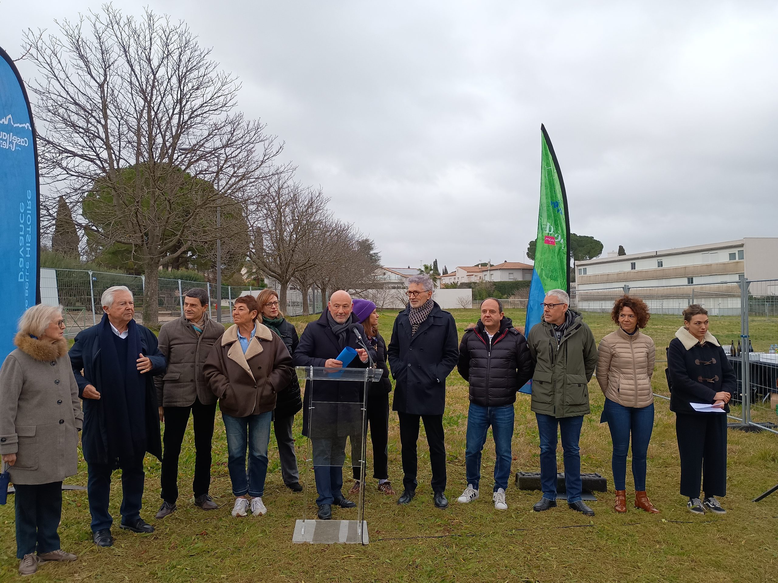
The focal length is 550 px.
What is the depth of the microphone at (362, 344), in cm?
474.2
